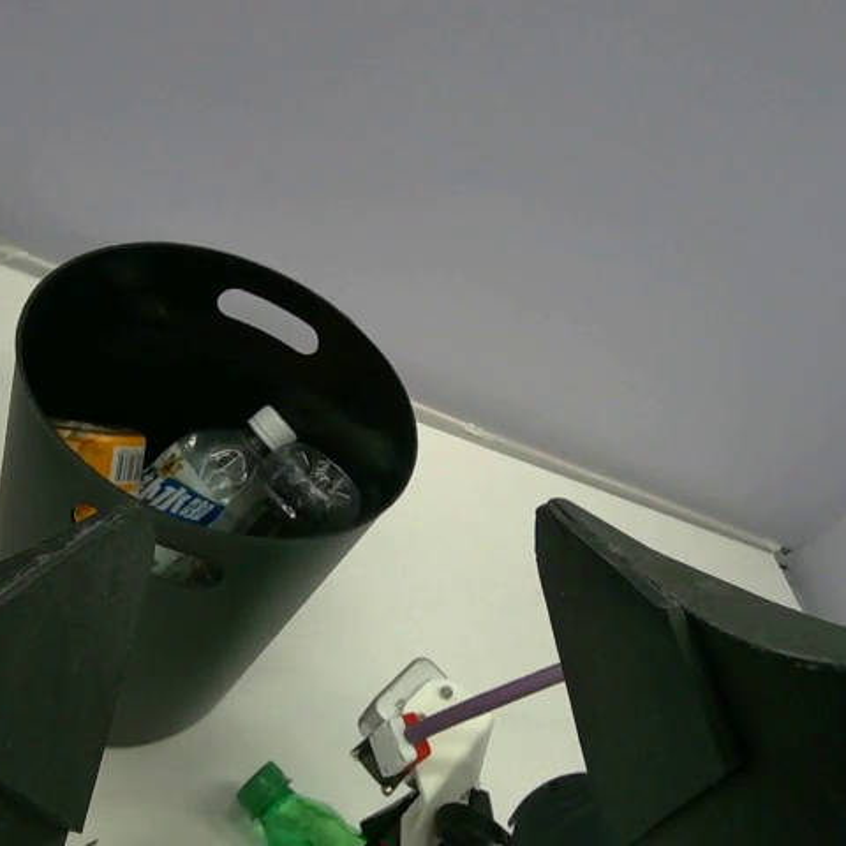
Query: Is the green bottle at x=293, y=820 sitting left or right of the bin at x=126, y=342 in the photo?
Result: Right.
Query: Which direction in the image, down or up, should the green bottle at x=293, y=820 be moved toward the bin at x=126, y=342?
Result: Up.
Query: Would a 10 inches advance of the gripper push its fingertips past the spot where they're even with the bin at x=126, y=342? (yes/no)
Result: Yes.
